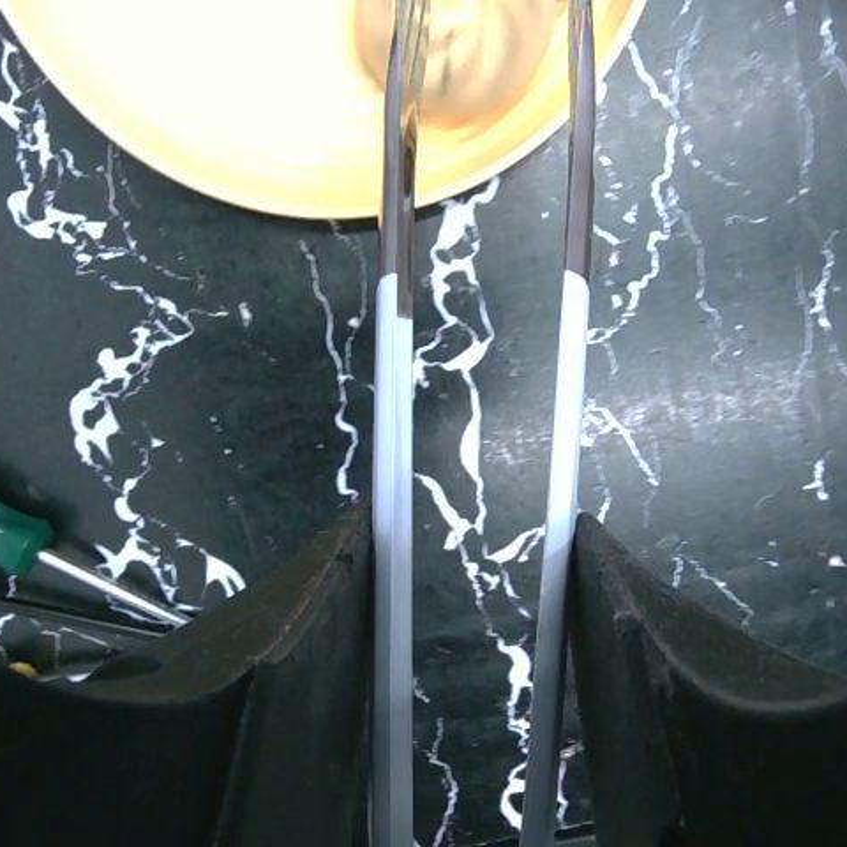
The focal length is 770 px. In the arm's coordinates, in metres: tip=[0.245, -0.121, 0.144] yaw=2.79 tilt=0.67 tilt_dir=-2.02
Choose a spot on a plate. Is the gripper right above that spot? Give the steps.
Plate: pixel (224, 87)
Spot straight below the gripper: (450, 405)
Error right in the image ≈ -0.071 m
Error up in the image ≈ 0.105 m
Image right, in the arm's axes = (cos(yaw), sin(yaw)) = (cos(2.79), sin(2.79)) = (-0.939, 0.344)
Image up, in the arm's axes = (-sin(yaw), cos(yaw)) = (-0.344, -0.939)
Move = error right · image right + error up · image up = -0.071 · (-0.939, 0.344) + 0.105 · (-0.344, -0.939) = (0.031, -0.123) m
Goal = tip + move = (0.245, -0.121) + (0.031, -0.123) = (0.276, -0.244) m
Length of the move = √(0.031² + (-0.123)²) = 0.127 m
Lined up (within 0.02 m)? 0.127 ≥ 0.02, so no
